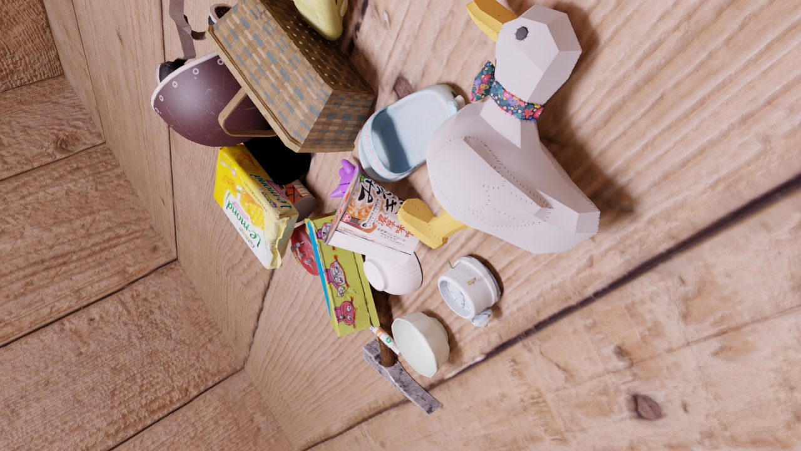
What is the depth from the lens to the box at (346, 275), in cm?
106.7
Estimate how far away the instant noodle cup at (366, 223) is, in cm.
87.0
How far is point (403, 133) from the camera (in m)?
0.747
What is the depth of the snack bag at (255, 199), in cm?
115.6
